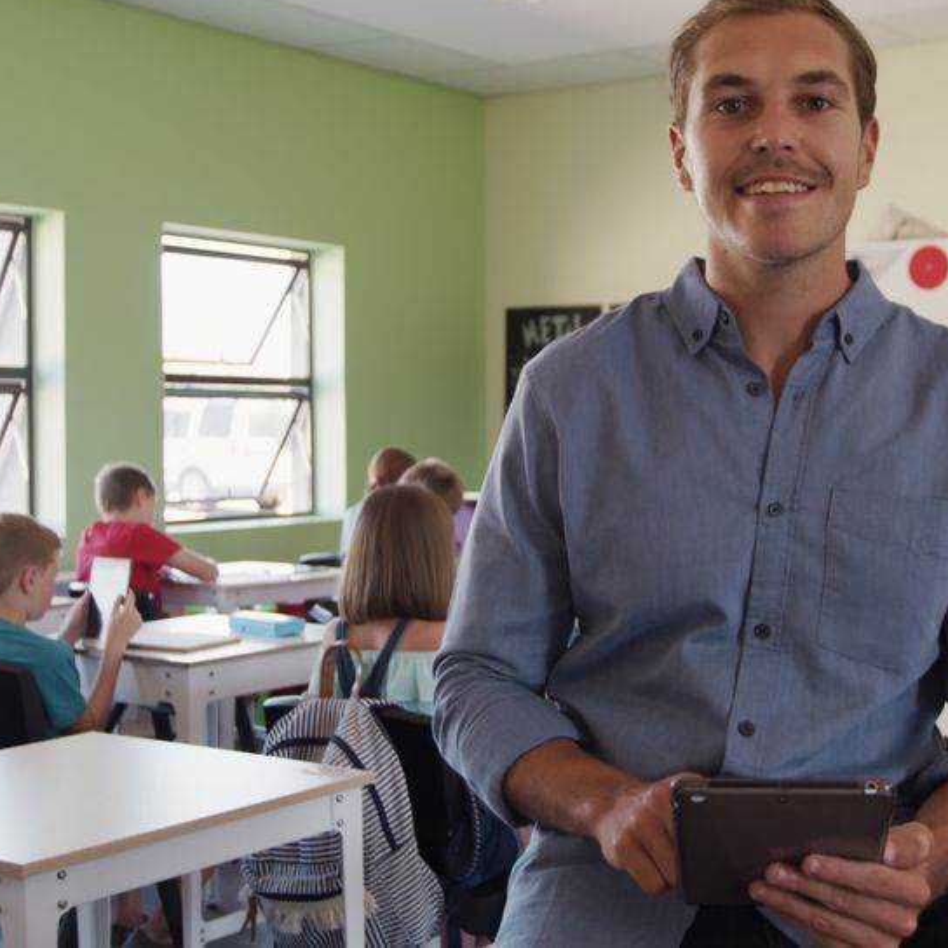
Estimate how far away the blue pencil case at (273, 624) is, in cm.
437.5
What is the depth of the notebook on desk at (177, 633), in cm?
419.5
